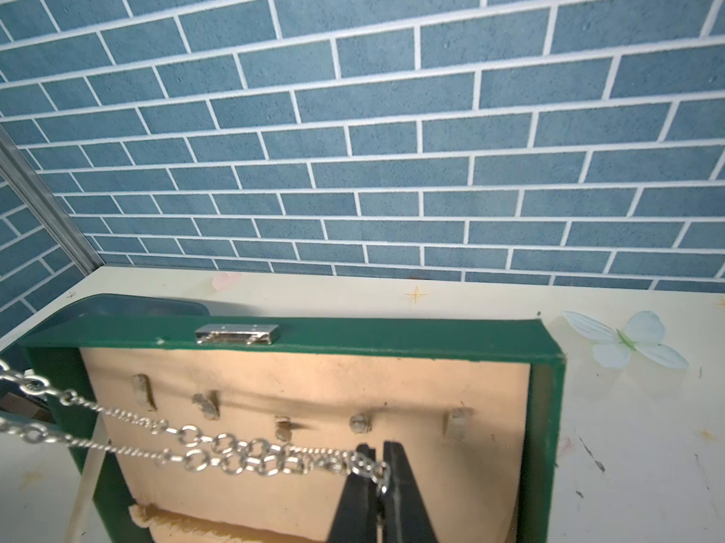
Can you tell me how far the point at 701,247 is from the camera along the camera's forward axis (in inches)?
14.04

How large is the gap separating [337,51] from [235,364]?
339mm

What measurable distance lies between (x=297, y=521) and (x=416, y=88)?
381 mm

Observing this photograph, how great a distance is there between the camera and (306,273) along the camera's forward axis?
563 mm

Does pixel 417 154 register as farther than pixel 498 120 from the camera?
Yes

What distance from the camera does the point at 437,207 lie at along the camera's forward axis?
16.53 inches

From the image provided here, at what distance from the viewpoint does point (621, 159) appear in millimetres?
329

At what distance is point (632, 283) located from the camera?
40.6 centimetres

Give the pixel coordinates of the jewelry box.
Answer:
(403,336)

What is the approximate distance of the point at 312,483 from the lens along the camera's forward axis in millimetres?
154

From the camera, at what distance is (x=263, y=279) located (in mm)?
539

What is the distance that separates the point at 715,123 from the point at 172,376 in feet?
1.633

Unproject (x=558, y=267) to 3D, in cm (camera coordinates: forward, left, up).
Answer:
(42.1, -27.7, 0.5)

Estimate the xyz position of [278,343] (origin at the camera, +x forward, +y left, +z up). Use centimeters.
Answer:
(11.5, 3.1, -2.6)

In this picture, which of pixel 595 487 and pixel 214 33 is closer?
pixel 595 487

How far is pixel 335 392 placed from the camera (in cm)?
13.7

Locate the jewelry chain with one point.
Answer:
(239, 454)

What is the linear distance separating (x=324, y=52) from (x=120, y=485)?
15.76 inches

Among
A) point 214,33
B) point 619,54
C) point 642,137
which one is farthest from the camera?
point 214,33
